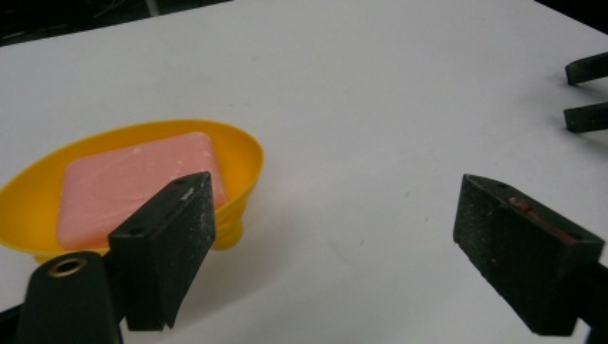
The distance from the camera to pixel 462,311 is 18.0 cm.
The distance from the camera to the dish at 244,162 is 18.2 cm.
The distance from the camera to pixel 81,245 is 14.5 cm.
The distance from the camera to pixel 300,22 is 36.1 cm.
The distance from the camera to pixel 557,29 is 39.5 cm.
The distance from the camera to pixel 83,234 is 14.5 cm.
